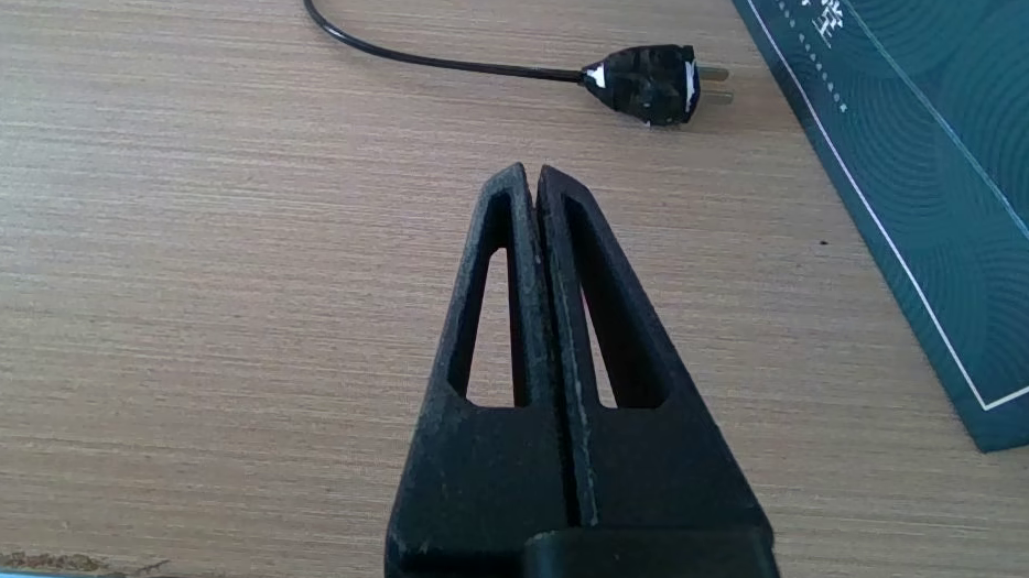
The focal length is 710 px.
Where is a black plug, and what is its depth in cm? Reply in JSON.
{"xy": [643, 80], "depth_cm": 26.7}
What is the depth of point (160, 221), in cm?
25.2
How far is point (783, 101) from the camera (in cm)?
29.0
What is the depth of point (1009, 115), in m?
0.192
